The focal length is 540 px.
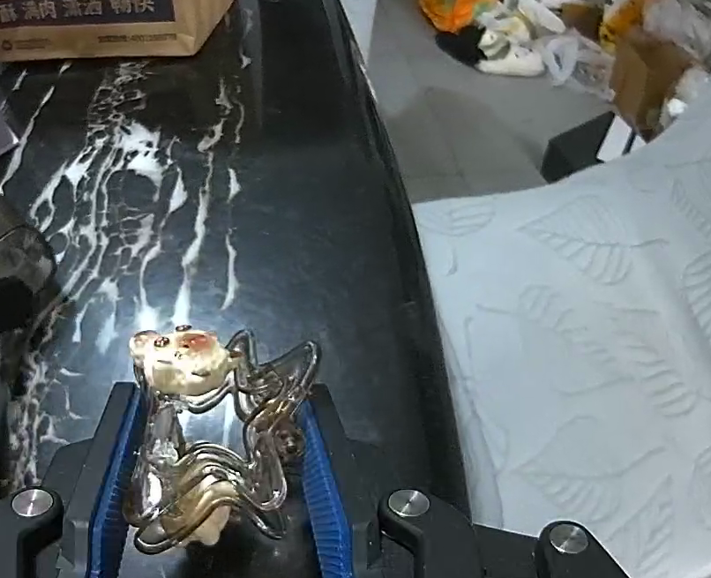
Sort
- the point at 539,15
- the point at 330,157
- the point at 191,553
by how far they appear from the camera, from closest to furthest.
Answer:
the point at 191,553 < the point at 330,157 < the point at 539,15

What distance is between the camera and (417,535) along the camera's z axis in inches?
3.05

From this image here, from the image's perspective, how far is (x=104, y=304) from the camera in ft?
0.590

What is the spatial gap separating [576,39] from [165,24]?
177.0 cm

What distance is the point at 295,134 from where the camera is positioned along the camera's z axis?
24.1 centimetres

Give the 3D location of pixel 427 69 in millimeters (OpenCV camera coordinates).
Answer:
(252, -677, 1610)

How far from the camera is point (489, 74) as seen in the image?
5.286 ft

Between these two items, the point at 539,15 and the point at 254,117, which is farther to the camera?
the point at 539,15

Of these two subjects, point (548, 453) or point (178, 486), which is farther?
point (548, 453)

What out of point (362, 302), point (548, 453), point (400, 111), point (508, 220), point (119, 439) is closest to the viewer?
point (119, 439)

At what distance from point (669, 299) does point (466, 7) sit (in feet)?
4.902

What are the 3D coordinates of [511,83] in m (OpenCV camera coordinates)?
(0.516, -0.622, 1.581)

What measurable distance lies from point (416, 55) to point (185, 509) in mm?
1772

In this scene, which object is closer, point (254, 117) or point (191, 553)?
point (191, 553)

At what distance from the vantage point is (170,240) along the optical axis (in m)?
0.199

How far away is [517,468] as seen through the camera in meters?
0.427

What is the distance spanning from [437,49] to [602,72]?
573mm

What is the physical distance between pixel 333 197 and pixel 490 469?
306 millimetres

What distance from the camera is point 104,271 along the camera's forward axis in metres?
0.188

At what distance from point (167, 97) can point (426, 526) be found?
0.820ft

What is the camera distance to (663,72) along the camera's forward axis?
1299mm

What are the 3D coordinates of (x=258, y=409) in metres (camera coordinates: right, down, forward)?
(-0.019, 0.025, 0.107)

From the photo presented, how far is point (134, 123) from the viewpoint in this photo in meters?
0.244
